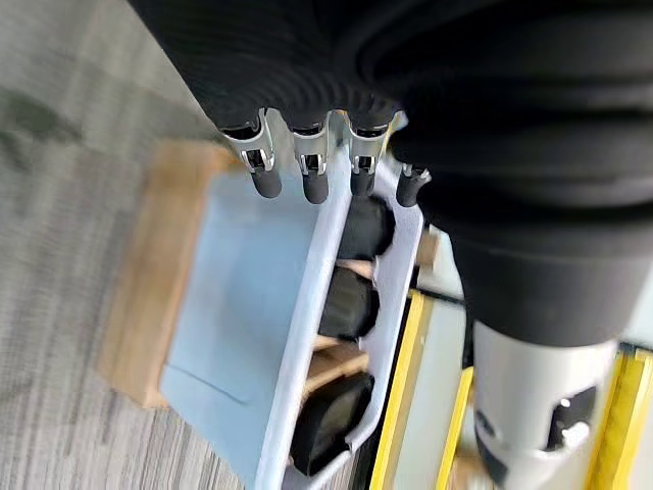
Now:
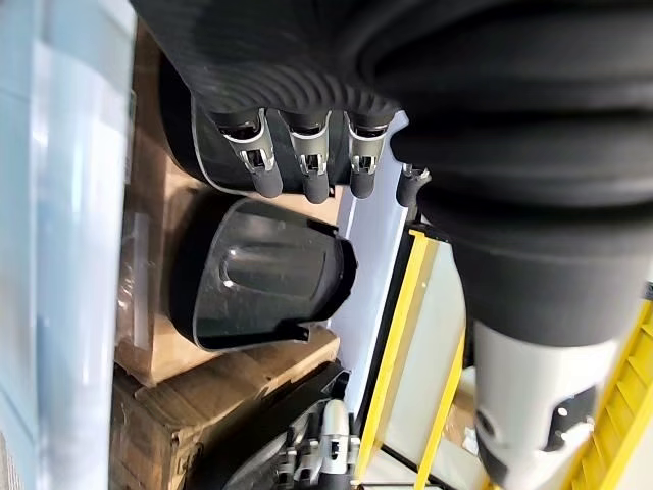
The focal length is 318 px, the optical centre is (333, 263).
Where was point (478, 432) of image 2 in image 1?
on the gripper
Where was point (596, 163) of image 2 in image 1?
on the gripper
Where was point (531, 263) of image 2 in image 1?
on the gripper
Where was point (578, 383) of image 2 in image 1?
on the gripper
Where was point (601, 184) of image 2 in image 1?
on the gripper
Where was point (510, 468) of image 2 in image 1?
on the gripper
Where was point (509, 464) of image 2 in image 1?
on the gripper
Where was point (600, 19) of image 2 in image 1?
on the gripper
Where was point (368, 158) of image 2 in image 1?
on the gripper
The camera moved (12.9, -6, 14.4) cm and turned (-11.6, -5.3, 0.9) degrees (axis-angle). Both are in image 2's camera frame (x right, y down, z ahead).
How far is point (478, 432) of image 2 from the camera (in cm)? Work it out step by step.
In image 1: it moves with the camera, so can't triangulate
Depth: about 7.4 cm
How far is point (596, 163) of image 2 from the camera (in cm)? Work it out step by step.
In image 1: it moves with the camera, so can't triangulate
Depth: about 4.4 cm
